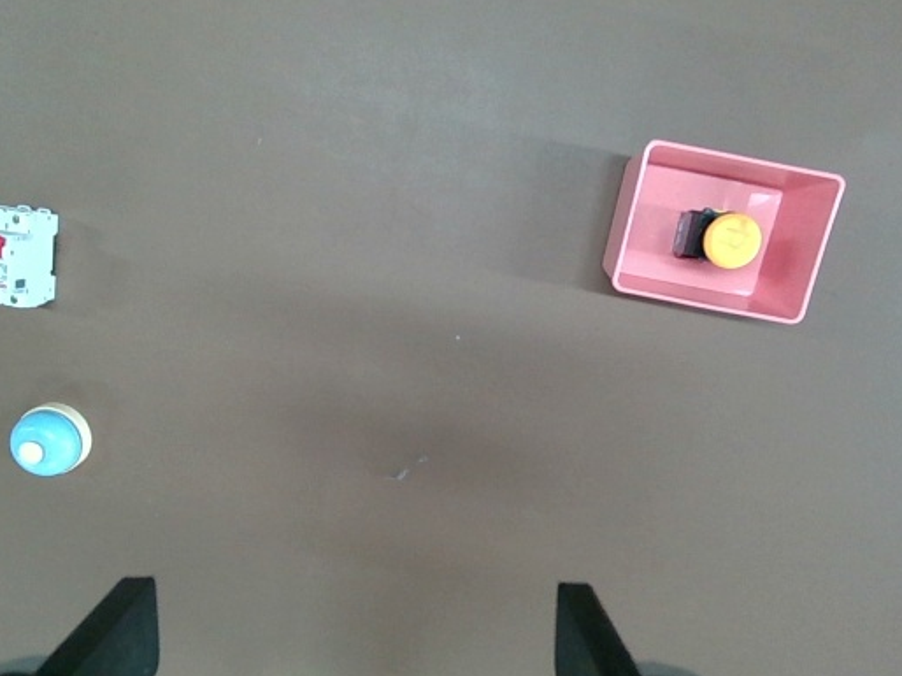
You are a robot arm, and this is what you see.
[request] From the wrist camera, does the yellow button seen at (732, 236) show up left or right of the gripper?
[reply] Should be right.
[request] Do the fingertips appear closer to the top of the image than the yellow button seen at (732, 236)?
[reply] No.
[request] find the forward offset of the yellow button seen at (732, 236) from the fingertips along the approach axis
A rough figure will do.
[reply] 0.32 m or so.
